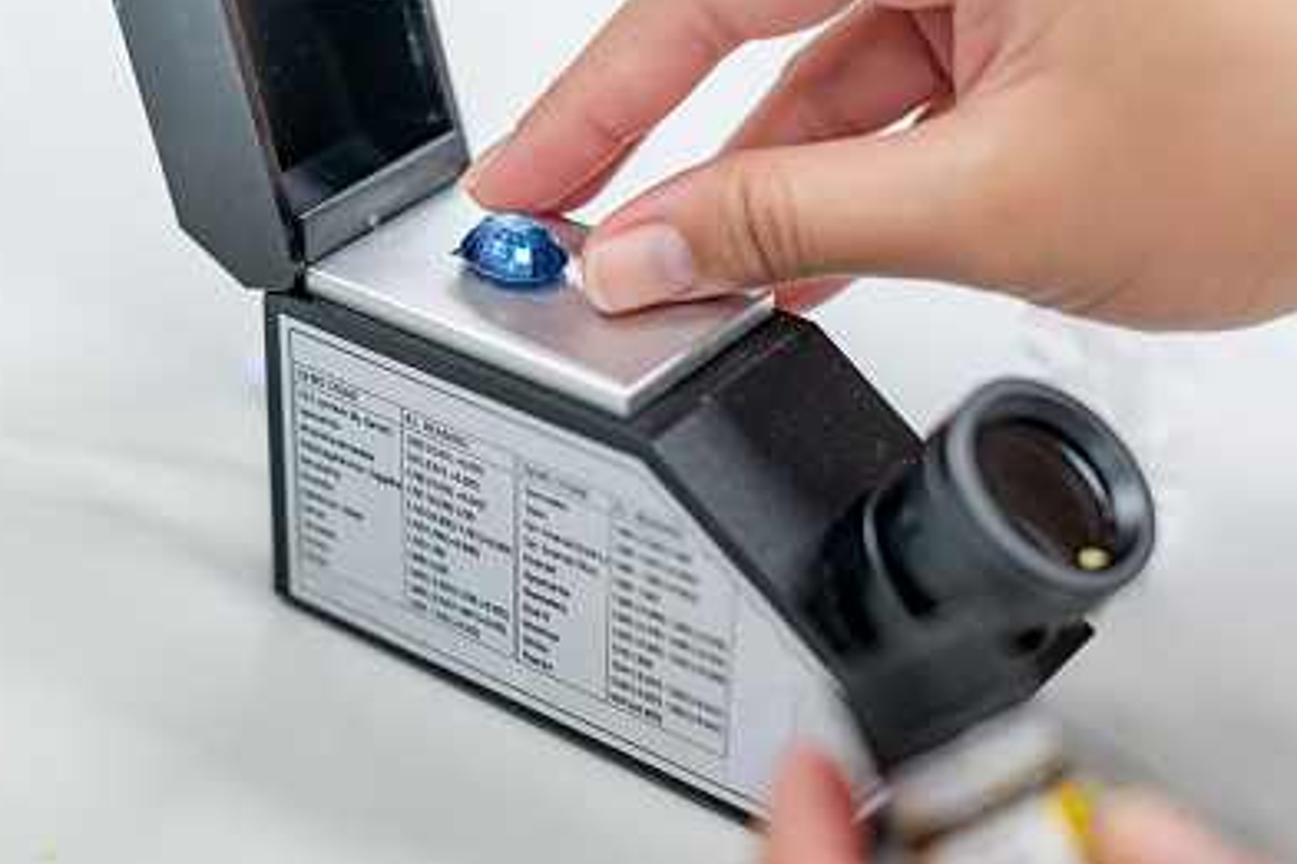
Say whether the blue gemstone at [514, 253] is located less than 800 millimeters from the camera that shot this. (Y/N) Y
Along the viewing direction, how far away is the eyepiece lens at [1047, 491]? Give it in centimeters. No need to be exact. around 40 centimeters
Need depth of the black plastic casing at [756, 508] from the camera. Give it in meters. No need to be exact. around 0.42 meters
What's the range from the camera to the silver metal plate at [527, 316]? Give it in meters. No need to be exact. around 0.44 meters
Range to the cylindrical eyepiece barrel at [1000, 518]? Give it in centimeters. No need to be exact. around 38 centimeters
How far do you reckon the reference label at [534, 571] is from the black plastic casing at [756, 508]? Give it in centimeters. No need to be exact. around 4 centimeters
